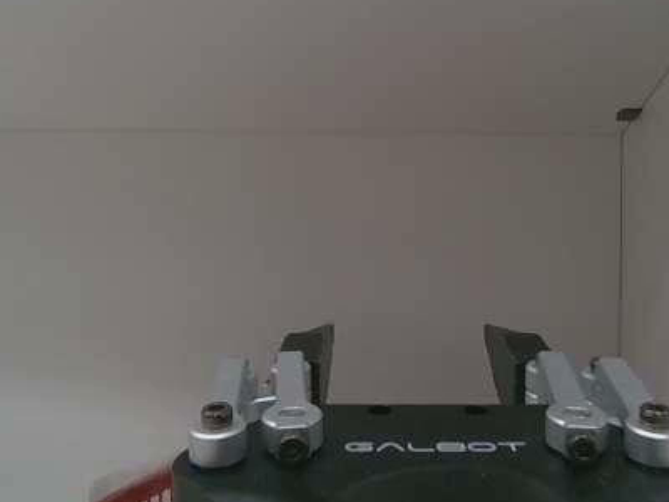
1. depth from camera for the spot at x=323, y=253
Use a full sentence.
The spot at x=323, y=253 has a depth from the camera of 44.2 cm.
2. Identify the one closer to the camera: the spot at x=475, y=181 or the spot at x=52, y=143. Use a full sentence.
Between the spot at x=475, y=181 and the spot at x=52, y=143, the one that comes first in depth is the spot at x=475, y=181.
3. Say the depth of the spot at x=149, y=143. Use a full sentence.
In this image, the depth of the spot at x=149, y=143 is roughly 47.4 cm.
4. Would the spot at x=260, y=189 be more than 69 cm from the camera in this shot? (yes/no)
no
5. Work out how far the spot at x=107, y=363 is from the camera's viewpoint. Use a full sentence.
Along the camera's viewing axis, the spot at x=107, y=363 is 47.9 cm out.
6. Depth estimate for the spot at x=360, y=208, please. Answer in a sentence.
The distance from the camera to the spot at x=360, y=208 comes out to 43.6 cm.
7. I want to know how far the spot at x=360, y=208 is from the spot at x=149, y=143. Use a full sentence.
Going straight from the spot at x=360, y=208 to the spot at x=149, y=143 covers 16.2 cm.
